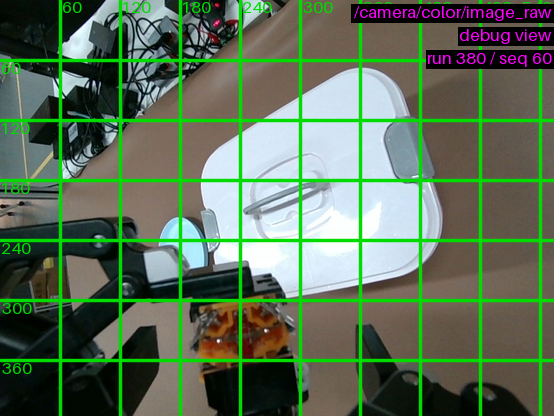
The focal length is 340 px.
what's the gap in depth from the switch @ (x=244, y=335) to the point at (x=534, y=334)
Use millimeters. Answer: Around 287 mm
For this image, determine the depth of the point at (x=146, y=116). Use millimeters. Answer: Around 910 mm
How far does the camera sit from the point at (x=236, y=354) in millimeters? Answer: Around 102 mm
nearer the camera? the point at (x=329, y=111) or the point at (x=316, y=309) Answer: The point at (x=329, y=111)
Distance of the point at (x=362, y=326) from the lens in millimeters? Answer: Around 144 mm
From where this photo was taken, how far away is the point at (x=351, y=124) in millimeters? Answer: Around 371 mm
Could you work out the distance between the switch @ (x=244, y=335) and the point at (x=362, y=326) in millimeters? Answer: Around 63 mm
